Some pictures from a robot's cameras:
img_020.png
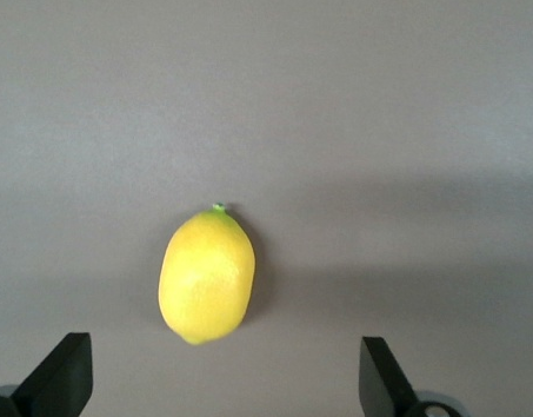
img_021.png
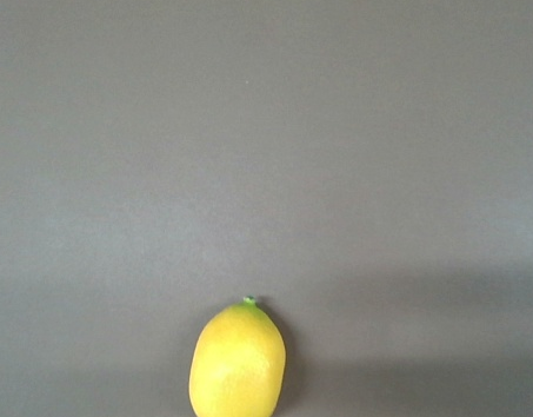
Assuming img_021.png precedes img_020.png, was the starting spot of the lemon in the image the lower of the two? yes
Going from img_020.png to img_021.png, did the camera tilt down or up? up
